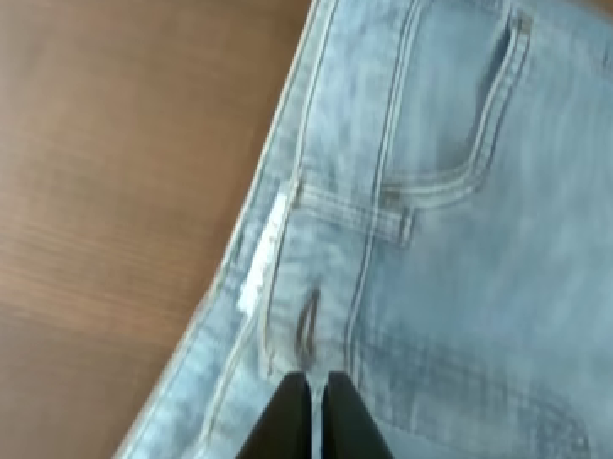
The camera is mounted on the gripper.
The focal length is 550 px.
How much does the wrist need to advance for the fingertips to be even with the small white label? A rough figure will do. 115 millimeters.
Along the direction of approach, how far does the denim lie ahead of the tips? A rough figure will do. 157 millimeters.
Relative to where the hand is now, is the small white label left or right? Left.
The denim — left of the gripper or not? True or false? False.
